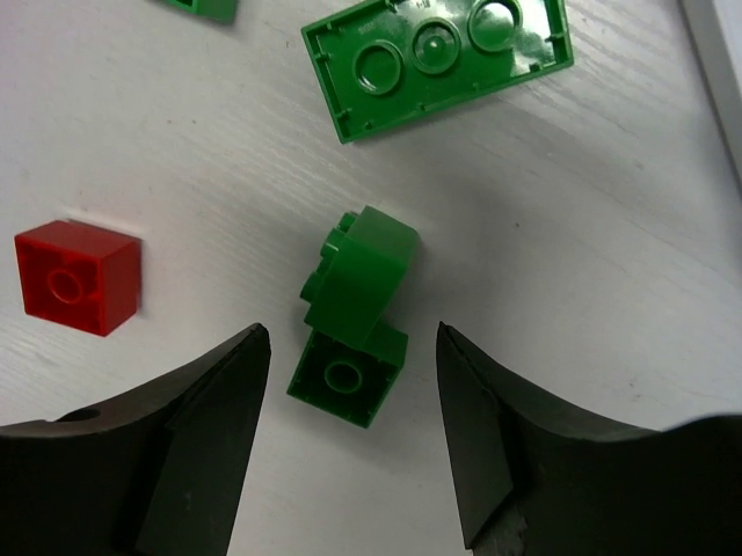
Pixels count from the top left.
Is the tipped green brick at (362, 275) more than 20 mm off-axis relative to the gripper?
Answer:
yep
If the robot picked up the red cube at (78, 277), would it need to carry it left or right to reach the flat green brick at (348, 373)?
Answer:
right
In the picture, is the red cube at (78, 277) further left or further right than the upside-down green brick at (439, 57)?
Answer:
left
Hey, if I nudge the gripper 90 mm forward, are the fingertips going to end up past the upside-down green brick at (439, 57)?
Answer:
yep
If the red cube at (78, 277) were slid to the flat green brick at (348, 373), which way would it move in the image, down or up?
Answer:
down
